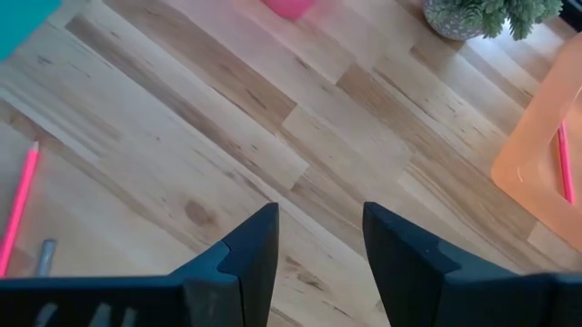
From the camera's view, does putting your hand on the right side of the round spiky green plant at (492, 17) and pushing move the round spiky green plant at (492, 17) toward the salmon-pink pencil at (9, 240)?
Yes.
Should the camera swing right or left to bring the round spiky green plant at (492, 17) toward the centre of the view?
Right.
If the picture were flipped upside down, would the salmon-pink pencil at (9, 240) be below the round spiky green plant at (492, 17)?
No.
